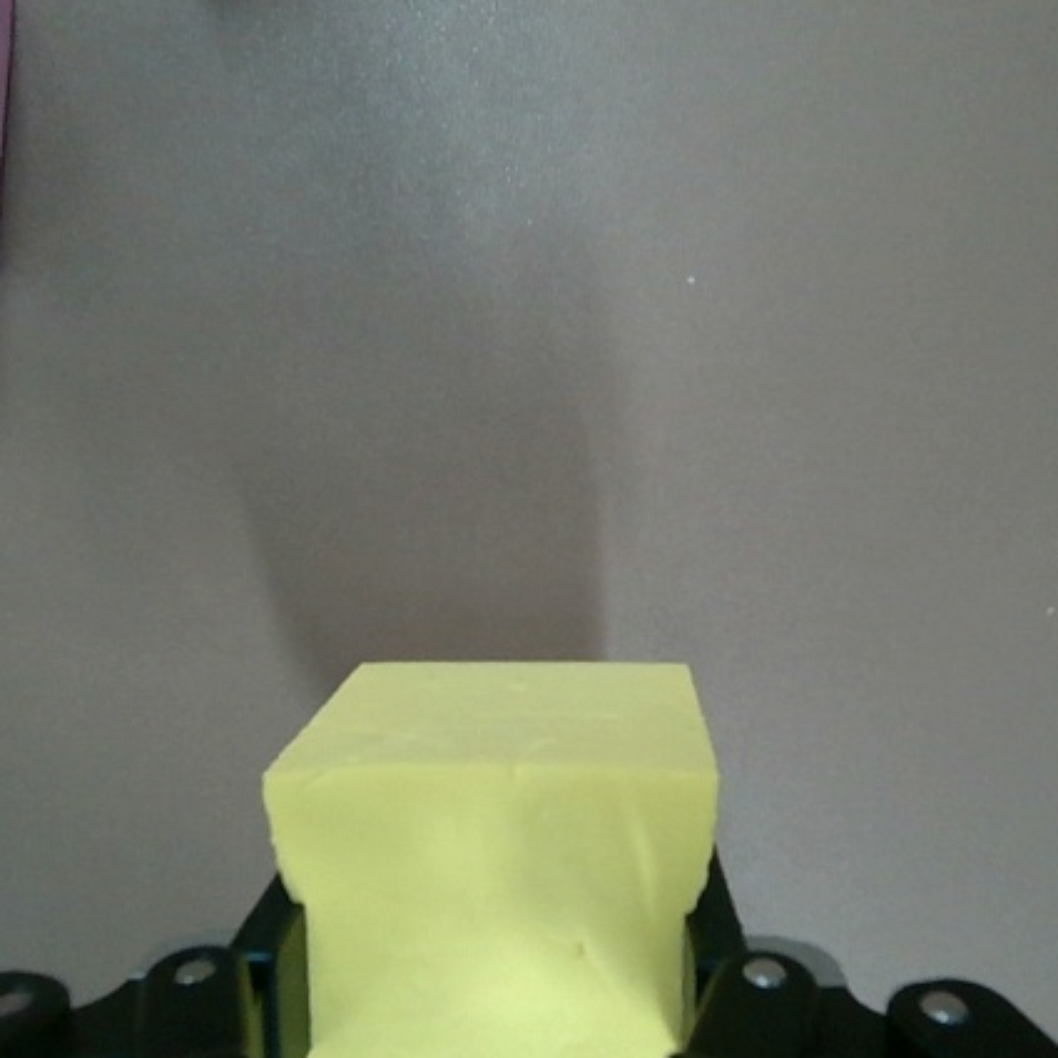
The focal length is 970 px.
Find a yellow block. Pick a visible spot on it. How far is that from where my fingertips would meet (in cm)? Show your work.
Where the fingertips would meet: at (505, 920), depth ≈ 16.4 cm
Yellow block: at (494, 825), depth ≈ 13.1 cm
Forward = object depth − fingertip depth = 13.1 − 16.4 = -3.3 cm
Right of the fingertips ≈ 0.1 cm
Down from the fingertips ≈ -2.6 cm
Distance = √(forward² + right² + down²) = √((-3.3)² + 0.1² + (-2.6)²) = 4.2 cm
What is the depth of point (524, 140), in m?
0.221
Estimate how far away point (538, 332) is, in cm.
22.7
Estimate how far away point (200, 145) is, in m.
0.216
